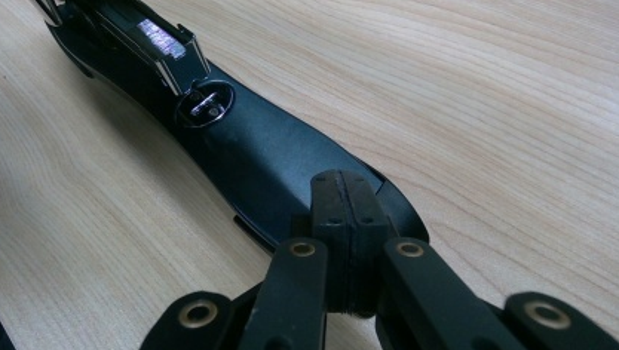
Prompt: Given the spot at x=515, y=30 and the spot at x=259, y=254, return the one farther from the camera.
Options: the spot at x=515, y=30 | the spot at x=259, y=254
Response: the spot at x=515, y=30

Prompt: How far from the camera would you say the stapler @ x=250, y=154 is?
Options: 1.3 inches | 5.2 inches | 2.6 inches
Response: 5.2 inches

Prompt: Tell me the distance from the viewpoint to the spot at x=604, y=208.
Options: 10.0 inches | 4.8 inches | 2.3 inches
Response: 4.8 inches

